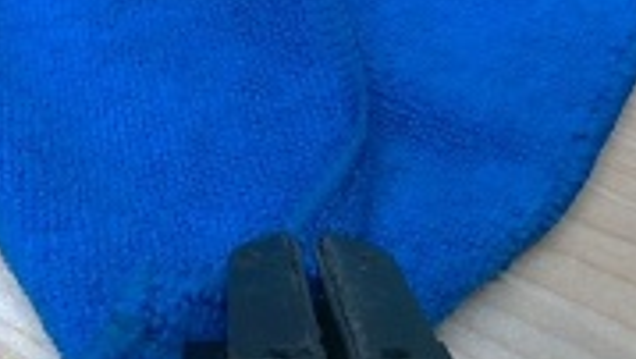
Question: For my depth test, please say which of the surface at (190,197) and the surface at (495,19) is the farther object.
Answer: The surface at (495,19).

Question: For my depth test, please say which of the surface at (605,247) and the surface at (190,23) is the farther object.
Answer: The surface at (190,23).

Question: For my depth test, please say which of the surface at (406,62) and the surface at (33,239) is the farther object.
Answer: The surface at (406,62).

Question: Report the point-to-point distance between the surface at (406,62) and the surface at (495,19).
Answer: 0.9 inches.

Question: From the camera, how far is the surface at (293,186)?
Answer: 6.0 inches.

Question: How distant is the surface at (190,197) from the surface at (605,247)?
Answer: 3.2 inches.

